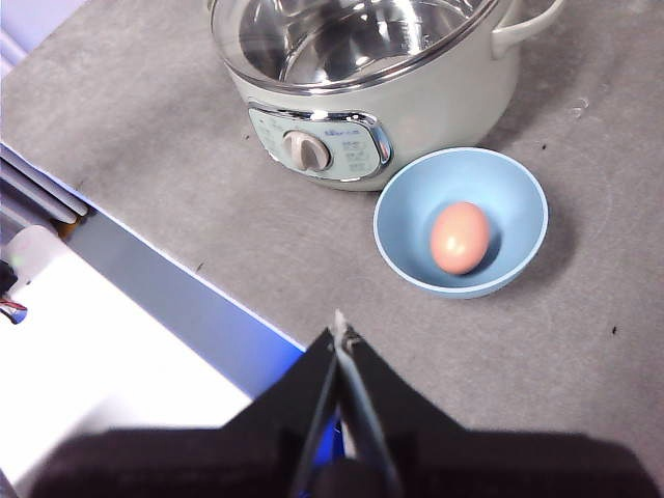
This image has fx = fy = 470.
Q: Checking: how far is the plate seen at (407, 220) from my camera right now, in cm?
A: 37.9cm
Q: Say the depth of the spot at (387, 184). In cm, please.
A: 36.4cm
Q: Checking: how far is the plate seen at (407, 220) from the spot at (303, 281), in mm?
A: 106mm
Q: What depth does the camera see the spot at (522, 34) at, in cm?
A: 31.7cm
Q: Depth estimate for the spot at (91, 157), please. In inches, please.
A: 22.5in
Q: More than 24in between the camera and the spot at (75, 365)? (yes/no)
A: No
